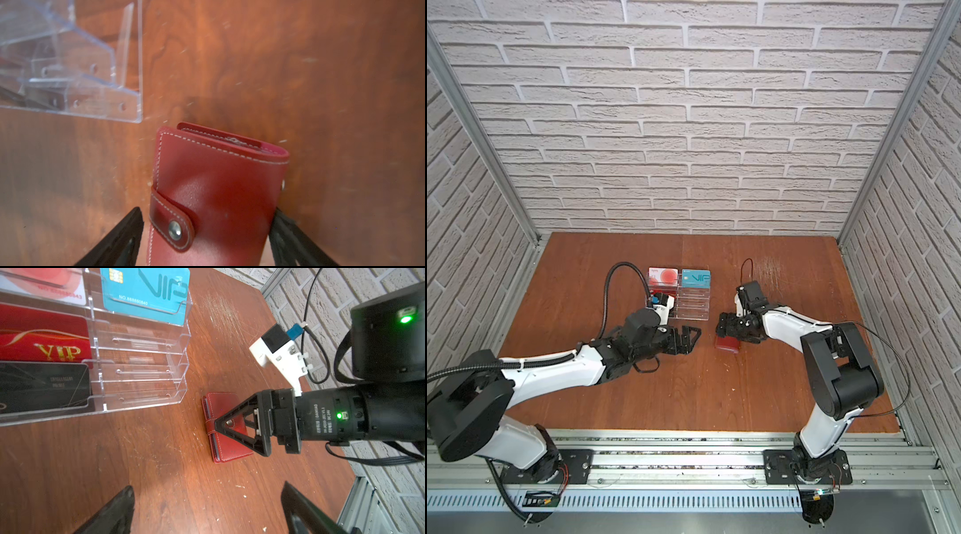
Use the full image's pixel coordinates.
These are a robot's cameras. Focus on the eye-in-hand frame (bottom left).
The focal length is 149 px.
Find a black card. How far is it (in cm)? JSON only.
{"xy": [44, 387], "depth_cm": 13.2}
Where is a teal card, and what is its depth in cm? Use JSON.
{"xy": [147, 288], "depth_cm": 15.8}
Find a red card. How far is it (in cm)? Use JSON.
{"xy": [46, 337], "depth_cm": 12.5}
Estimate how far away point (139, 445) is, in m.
0.183
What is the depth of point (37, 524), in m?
0.123
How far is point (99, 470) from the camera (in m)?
0.156
